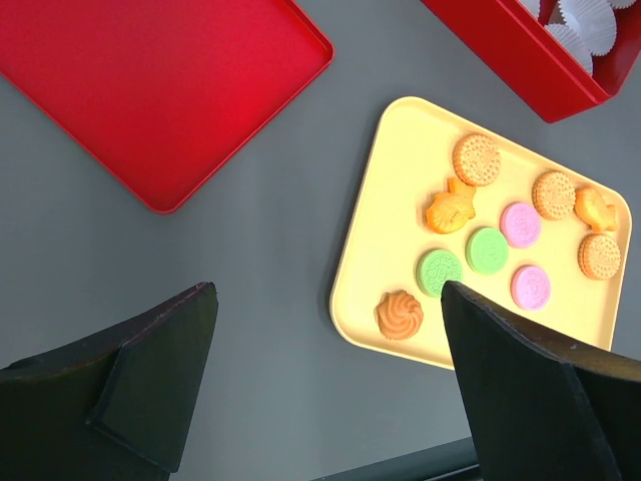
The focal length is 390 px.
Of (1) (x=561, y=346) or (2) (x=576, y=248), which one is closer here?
(1) (x=561, y=346)

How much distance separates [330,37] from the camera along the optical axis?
33.6 centimetres

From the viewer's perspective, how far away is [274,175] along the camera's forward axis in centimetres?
31.6

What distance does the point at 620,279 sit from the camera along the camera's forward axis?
40.7cm

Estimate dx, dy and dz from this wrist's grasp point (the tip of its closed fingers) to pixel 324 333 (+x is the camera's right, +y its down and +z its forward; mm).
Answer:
(-2, 56, 172)

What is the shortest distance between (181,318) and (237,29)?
27.6 cm

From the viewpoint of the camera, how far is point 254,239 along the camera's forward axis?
1.011 ft

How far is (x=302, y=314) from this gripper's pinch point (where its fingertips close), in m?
0.173

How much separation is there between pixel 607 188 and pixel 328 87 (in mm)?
311

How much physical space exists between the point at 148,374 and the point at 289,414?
0.787ft

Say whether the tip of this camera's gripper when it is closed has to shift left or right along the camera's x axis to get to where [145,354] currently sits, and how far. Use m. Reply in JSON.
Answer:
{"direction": "left", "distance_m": 0.044}

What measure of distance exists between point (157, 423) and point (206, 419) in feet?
0.707

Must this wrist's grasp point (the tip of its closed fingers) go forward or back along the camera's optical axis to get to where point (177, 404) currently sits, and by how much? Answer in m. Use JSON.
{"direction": "back", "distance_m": 0.037}

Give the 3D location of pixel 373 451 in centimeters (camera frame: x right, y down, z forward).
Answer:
(4.0, 17.8, 33.0)

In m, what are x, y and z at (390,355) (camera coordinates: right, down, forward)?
(0.056, 0.099, 0.338)

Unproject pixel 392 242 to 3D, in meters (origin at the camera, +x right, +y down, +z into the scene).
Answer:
(0.058, 0.001, 0.341)

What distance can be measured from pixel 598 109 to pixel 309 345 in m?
0.403

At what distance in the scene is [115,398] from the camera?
0.264ft

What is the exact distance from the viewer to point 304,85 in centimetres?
31.9

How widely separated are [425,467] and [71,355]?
14.06 inches

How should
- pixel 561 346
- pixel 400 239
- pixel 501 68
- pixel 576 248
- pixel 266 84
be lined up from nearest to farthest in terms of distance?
pixel 561 346, pixel 266 84, pixel 400 239, pixel 501 68, pixel 576 248

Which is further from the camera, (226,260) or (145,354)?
(226,260)

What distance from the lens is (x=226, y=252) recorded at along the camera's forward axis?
301 mm

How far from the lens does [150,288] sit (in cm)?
28.4

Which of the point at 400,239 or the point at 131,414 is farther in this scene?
the point at 400,239

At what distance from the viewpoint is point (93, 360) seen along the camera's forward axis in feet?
0.249

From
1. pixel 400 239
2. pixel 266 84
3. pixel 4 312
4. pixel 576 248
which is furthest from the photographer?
pixel 576 248
